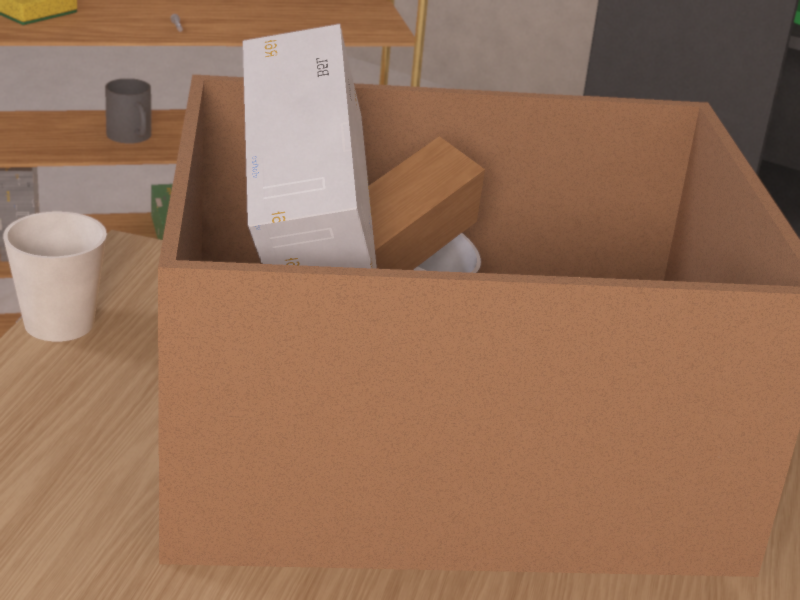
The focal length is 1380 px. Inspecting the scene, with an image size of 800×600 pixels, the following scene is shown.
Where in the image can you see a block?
(423,204)

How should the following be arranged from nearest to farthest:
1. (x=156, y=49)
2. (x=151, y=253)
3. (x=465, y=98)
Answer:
(x=465, y=98)
(x=151, y=253)
(x=156, y=49)

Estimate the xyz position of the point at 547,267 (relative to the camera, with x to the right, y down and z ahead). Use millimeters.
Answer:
(121, -27, 1138)

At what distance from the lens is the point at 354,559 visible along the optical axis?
904 millimetres

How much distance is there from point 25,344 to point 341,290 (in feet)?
1.331

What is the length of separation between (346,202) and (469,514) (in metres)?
0.219

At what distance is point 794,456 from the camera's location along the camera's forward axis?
1.060 m

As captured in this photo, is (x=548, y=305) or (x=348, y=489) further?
(x=348, y=489)

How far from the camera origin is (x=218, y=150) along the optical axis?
106.6cm

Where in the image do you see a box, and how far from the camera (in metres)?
(305, 152), 0.866 metres

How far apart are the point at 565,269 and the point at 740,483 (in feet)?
0.977

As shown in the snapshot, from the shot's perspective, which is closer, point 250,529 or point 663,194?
point 250,529

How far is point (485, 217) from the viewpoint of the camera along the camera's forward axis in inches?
43.73

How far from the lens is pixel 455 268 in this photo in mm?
1073

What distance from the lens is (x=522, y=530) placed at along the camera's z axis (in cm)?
90.1

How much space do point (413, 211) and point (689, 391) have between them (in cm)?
23.0

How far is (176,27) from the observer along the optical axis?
2.344 meters

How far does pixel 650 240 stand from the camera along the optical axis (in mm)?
1131

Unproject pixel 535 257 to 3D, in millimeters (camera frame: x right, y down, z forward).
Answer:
(111, -35, 1132)
